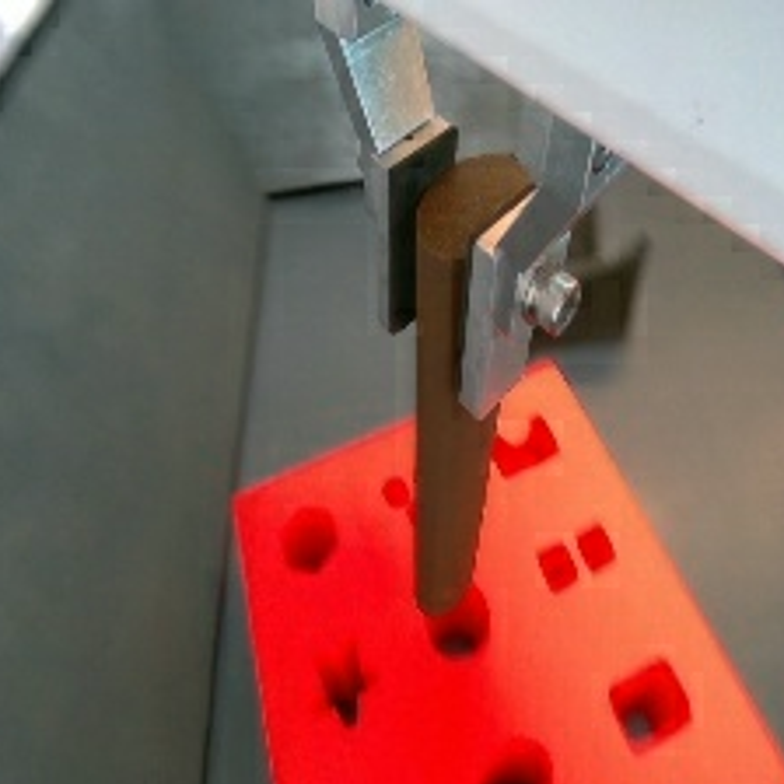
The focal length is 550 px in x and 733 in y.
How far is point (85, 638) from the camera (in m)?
0.292
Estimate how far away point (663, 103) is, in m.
0.064
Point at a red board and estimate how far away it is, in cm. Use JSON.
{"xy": [579, 722], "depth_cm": 26.9}
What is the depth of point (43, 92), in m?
0.415
